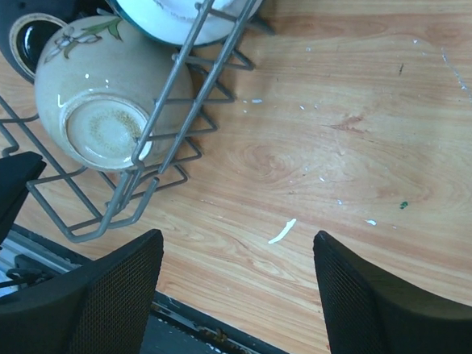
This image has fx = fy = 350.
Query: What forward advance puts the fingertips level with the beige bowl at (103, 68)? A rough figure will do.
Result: About 5 inches.
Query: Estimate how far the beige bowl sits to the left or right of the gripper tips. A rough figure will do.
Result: Left: 3 inches.
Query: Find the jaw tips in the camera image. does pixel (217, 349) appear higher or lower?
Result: Lower.
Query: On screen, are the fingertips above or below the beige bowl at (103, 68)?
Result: Below.
